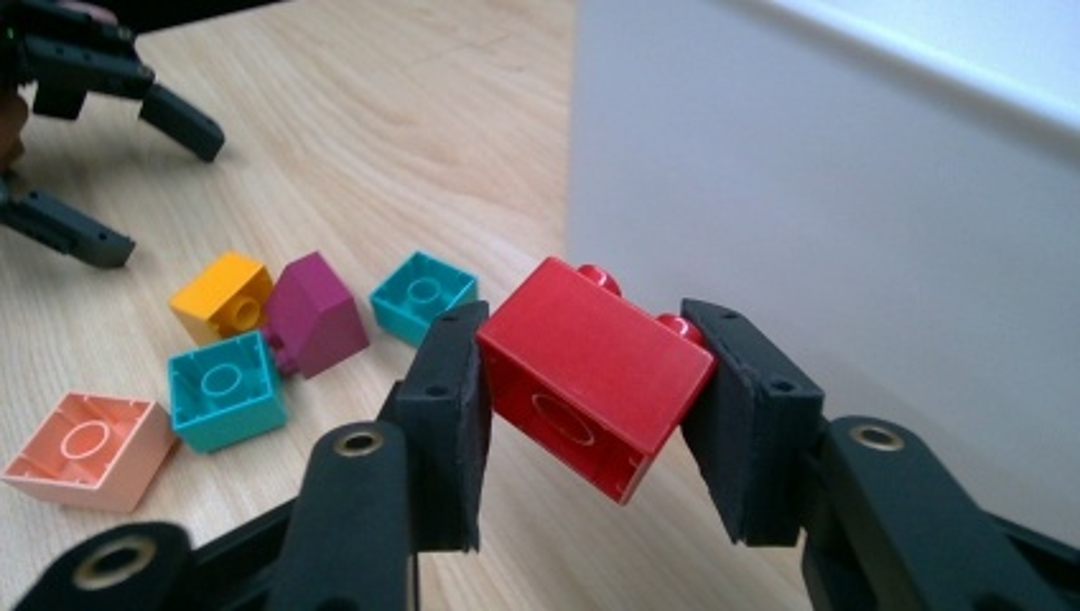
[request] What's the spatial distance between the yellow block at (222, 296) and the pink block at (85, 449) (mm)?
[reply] 65 mm.
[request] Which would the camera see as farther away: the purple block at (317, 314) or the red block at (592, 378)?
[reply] The purple block.
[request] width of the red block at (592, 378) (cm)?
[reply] 3.2 cm.
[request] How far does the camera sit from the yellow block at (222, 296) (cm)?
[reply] 20.6 cm.
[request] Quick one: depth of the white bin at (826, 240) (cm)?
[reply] 12.2 cm.
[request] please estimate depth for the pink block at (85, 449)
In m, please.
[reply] 0.181 m.
